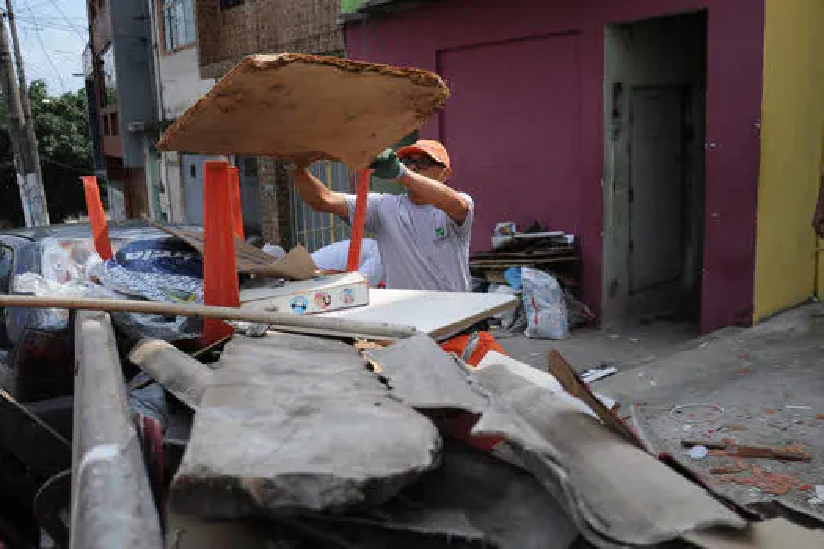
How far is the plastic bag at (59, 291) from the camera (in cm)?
276.6
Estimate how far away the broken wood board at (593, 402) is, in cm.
168.0
